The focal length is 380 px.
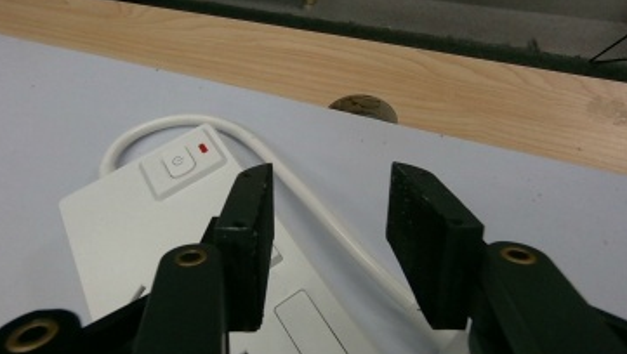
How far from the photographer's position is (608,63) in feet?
3.727

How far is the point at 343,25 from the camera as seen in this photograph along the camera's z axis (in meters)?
1.337

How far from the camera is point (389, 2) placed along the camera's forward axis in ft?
4.585

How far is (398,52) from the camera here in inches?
11.55

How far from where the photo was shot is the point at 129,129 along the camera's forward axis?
23.7 centimetres

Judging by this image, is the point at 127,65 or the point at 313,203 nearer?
the point at 313,203

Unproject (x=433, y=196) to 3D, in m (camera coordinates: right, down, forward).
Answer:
(0.026, 0.004, 0.084)

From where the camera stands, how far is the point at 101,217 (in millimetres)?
172

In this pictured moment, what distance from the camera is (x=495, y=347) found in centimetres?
6.3

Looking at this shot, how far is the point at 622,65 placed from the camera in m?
1.126

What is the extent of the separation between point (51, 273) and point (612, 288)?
25.8cm

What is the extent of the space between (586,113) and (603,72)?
3.703 feet

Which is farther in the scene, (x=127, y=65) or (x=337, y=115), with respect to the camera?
(x=127, y=65)

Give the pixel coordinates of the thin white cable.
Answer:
(315, 210)

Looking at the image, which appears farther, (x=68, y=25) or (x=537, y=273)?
(x=68, y=25)

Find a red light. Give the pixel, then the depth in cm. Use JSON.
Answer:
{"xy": [204, 148], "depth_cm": 18.8}

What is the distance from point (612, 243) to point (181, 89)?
255 mm

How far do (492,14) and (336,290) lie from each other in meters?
1.429

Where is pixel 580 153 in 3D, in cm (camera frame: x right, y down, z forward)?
(15.9, -1.4, 22.9)
